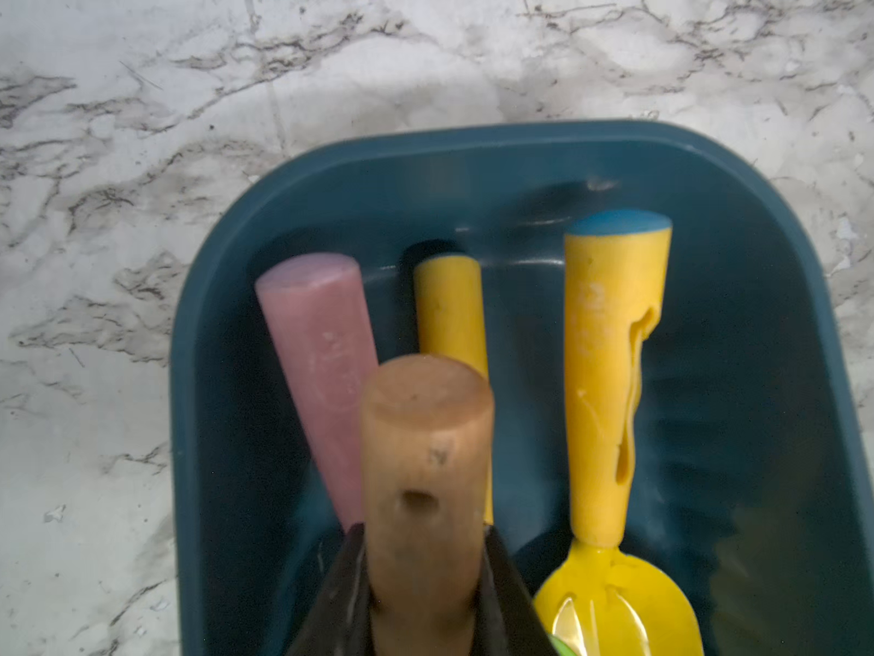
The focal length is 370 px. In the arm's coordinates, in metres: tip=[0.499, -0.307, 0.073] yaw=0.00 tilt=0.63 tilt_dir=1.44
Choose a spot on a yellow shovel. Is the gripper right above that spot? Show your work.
Yellow shovel: at (610, 604)
Going straight down, the gripper lands at: (404, 490)
Offset right in the picture ≈ 0.073 m
Offset up in the picture ≈ -0.034 m
Picture right, in the arm's axes = (cos(yaw), sin(yaw)) = (cos(0.00), sin(0.00)) = (1.000, 0.000)
Picture up, in the arm's axes = (-sin(yaw), cos(yaw)) = (0.000, 1.000)
Move = offset right × picture right + offset up × picture up = 0.073 × (1.000, 0.000) + (-0.034) × (0.000, 1.000) = (0.073, -0.034) m
Goal = tip + move = (0.499, -0.307) + (0.073, -0.034) = (0.572, -0.341) m
Distance to move = √(0.073² + (-0.034)²) = 0.081 m
Lined up (within 0.02 m)? 0.081 ≥ 0.02, so no
